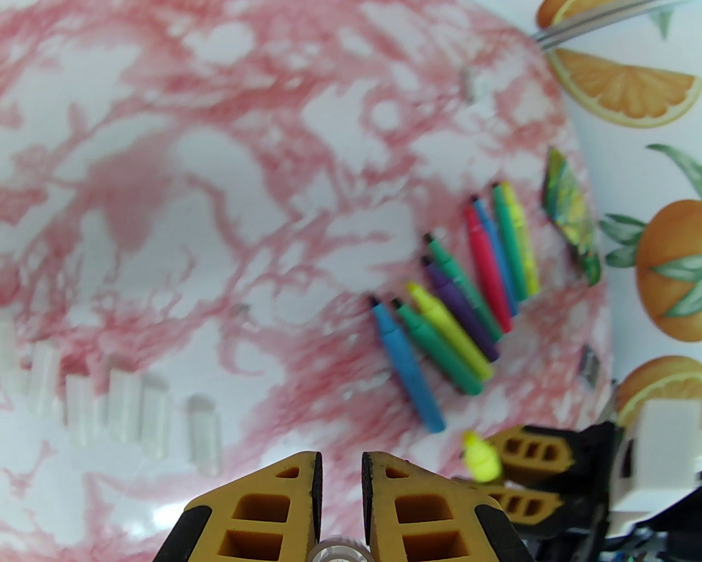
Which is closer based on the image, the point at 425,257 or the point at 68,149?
the point at 68,149

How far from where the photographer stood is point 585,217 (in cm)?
41.0

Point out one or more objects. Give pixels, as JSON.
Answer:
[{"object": "clear round cap", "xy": [340, 549]}]

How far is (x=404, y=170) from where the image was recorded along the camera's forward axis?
0.271 m

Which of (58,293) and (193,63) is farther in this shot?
(193,63)

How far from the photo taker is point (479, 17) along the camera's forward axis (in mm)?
385

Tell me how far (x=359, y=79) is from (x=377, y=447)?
0.272m

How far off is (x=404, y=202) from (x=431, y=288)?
6.8cm

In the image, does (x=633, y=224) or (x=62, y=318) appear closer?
(x=62, y=318)

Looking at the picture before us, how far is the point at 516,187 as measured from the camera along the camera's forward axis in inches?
14.21

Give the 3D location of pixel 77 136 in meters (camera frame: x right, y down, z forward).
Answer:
(-0.144, -0.080, 0.150)

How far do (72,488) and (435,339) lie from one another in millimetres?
257

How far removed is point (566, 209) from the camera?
1.266ft

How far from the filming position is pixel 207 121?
0.633ft

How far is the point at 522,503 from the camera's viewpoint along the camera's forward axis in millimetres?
147

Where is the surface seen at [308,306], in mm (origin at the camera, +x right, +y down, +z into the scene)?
(-19, 14, 221)

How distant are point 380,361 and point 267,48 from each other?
0.759ft

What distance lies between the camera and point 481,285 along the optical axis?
310 mm
